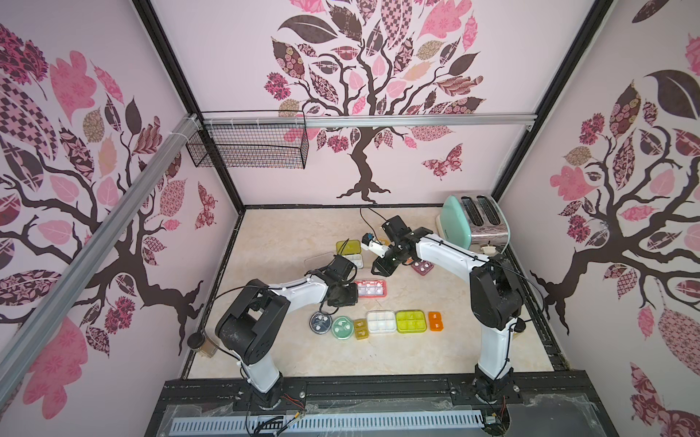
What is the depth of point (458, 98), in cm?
91.3
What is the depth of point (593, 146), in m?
0.754
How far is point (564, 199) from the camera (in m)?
0.855
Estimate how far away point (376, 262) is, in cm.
82.4
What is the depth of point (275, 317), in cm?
47.6
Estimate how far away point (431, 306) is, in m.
0.924
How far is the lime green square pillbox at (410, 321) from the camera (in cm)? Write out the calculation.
Opposite edges: (395, 321), (425, 321)
Real size ≈ 10.2 cm
Size in pixels = 425 - 395 = 30 px
Focal length ≈ 260 px
Distance = focal length * real size / size in pixels = 260 * 10.2 / 30 = 88.4 cm
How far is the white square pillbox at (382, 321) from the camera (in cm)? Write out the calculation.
Opposite edges: (367, 321), (396, 321)
Real size ≈ 9.6 cm
Size in pixels = 396 - 367 = 29 px
Distance = focal length * real size / size in pixels = 260 * 9.6 / 29 = 86.1 cm
